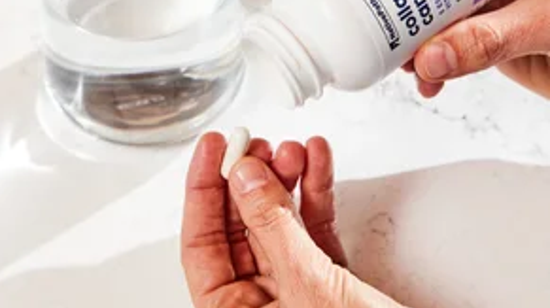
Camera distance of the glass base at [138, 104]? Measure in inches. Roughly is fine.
36 inches
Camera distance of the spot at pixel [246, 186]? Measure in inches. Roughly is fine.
33 inches
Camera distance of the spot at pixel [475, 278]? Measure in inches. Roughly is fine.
34 inches
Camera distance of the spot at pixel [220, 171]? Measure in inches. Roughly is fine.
34 inches
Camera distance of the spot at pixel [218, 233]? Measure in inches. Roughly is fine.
34 inches
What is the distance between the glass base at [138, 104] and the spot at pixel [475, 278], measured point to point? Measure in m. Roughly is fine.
0.16 metres
